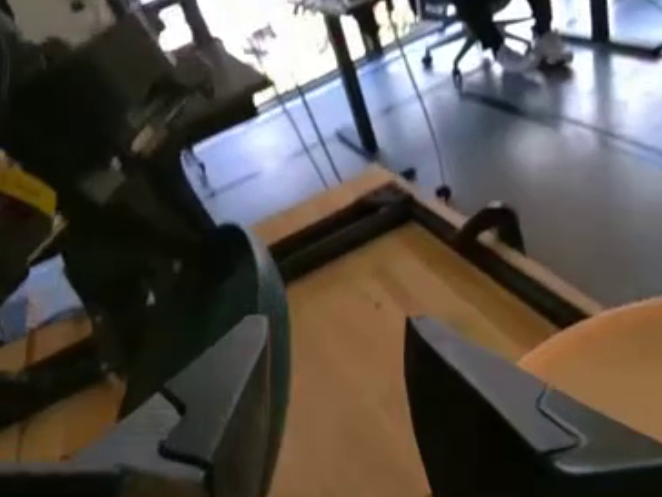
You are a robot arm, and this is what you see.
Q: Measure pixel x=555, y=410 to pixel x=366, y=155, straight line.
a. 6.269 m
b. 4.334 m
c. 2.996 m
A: c
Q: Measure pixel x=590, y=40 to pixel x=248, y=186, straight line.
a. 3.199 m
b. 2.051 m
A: b
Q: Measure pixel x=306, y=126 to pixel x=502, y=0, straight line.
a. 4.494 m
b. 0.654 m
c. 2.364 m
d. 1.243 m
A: d
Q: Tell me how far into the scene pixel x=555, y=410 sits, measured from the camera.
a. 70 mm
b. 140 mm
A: a
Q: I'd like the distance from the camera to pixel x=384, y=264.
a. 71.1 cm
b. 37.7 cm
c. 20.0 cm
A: a
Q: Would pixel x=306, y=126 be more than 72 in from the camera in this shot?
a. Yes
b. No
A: a
